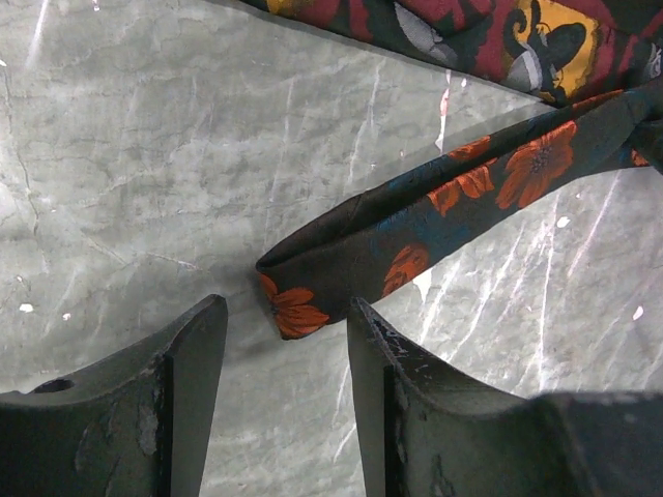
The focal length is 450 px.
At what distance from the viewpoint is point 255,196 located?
15.1 centimetres

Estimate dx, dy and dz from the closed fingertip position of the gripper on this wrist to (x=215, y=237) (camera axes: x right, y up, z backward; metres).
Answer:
(-0.023, 0.022, 0.000)

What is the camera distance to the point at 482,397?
0.226ft

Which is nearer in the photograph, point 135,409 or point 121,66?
point 135,409

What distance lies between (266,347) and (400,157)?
0.089m

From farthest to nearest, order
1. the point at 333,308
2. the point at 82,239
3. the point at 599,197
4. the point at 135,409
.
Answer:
the point at 599,197 → the point at 333,308 → the point at 82,239 → the point at 135,409

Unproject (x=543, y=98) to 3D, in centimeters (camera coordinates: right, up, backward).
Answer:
(9.3, 6.6, -20.2)

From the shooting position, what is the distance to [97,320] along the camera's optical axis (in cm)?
13.7

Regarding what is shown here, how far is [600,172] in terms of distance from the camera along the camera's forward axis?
0.231 meters

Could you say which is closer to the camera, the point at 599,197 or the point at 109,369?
the point at 109,369

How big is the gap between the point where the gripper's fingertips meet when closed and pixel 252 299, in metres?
0.018

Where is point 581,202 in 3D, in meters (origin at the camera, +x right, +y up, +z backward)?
(0.127, 0.023, -0.234)

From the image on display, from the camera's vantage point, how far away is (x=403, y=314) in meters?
0.196

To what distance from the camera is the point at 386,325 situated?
0.378ft

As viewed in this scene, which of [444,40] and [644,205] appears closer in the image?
[444,40]

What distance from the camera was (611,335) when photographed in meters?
0.280

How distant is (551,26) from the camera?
189 millimetres

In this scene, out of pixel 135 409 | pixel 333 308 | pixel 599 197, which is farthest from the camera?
pixel 599 197

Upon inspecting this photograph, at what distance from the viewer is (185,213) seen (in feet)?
0.466

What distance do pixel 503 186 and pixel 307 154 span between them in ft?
0.262

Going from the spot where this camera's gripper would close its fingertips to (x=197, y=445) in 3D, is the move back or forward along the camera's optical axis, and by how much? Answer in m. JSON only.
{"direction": "back", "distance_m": 0.041}

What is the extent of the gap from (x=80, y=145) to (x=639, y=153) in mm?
235

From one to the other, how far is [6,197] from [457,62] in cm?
15.7

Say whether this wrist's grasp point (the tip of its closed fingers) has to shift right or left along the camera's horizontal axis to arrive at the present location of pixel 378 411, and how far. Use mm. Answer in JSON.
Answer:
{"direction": "right", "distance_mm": 25}

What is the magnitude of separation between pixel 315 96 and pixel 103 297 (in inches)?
3.78

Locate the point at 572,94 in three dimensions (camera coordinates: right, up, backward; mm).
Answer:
(106, 68, -204)

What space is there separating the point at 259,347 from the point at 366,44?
0.116 meters
